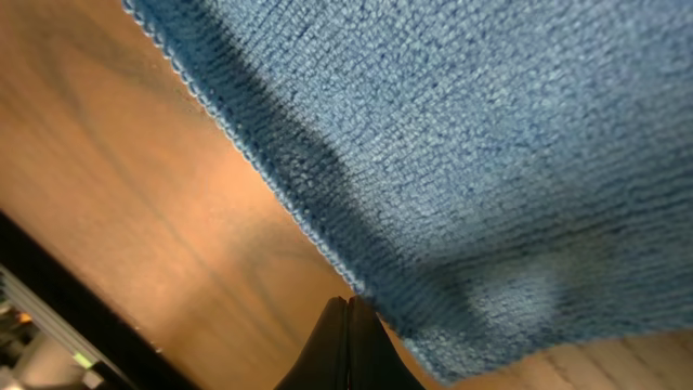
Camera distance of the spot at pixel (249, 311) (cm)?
14.5
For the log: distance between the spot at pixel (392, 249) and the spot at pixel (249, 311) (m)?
0.083
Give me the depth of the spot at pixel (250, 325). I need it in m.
0.151
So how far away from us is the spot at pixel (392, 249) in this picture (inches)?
3.5
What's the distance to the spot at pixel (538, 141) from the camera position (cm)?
6.3
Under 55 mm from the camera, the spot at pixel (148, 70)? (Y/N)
N.
